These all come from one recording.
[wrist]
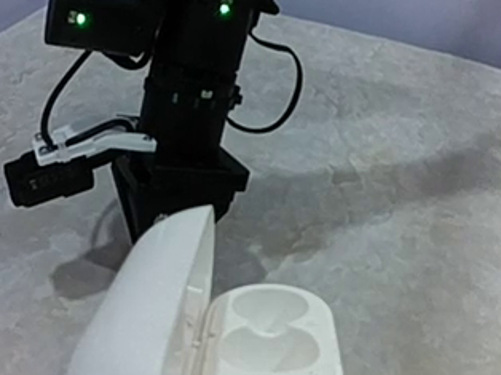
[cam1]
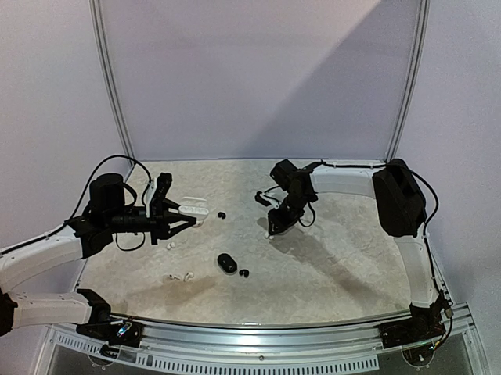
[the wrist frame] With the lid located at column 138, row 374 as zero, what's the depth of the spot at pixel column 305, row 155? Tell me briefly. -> 0.461 m behind.
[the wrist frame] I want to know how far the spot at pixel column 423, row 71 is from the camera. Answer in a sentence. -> Its depth is about 0.680 m.
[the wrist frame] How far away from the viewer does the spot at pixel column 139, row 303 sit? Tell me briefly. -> Estimated at 0.072 m.
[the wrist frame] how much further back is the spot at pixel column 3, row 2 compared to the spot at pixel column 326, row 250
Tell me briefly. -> 0.273 m more distance.
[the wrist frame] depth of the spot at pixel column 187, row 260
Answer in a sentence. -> Its depth is about 0.083 m.
